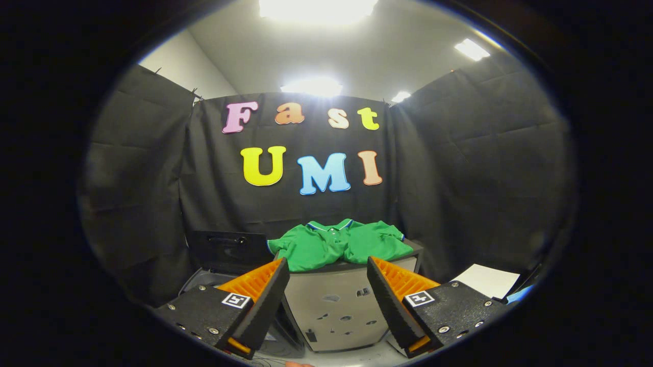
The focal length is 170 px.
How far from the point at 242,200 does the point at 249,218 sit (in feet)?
0.485

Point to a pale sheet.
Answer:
[485, 280]

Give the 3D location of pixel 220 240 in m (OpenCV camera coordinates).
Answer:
(-0.440, 0.232, 0.537)

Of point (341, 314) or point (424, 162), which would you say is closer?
point (341, 314)

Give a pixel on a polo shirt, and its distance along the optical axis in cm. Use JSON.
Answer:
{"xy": [338, 243], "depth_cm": 34.9}

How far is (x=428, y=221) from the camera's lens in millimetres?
973

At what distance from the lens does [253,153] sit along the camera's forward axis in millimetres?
1063

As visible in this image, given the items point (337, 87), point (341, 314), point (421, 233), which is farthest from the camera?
point (337, 87)

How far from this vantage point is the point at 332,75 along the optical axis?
221.1 centimetres

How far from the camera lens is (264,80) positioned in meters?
2.186

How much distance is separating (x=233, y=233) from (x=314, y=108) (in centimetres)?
119.2

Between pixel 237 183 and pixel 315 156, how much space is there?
0.592 metres

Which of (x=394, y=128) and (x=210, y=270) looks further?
(x=394, y=128)

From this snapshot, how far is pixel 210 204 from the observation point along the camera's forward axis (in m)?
0.899

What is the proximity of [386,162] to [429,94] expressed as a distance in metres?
0.754

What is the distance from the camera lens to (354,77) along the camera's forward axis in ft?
7.399

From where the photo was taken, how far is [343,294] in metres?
0.350

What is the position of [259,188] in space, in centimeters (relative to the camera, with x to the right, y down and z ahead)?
(-47.6, -1.3, 106.3)

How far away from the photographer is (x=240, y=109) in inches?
40.75

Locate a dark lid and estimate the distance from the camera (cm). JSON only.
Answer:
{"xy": [228, 250], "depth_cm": 54.7}
